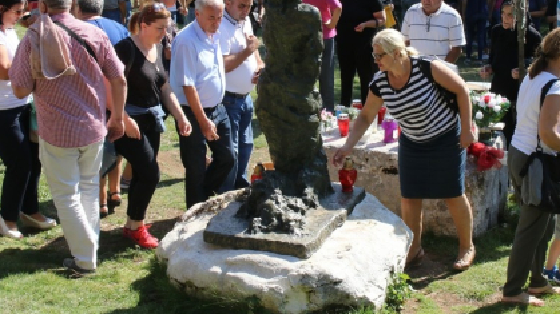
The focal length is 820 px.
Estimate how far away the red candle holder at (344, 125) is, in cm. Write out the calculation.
Edge pixels: (343, 113), (343, 137)
Actual size ≈ 22.1 cm
Size in the image = 137 − 113 = 24 px
Depth = focal length × actual size / size in the image = 820 × 22.1 / 24 = 755.1 cm
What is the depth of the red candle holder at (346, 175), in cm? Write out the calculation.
Edge pixels: (348, 156), (348, 193)
Actual size ≈ 26.1 cm
Size in the image = 193 − 156 = 37 px
Depth = focal length × actual size / size in the image = 820 × 26.1 / 37 = 578.4 cm
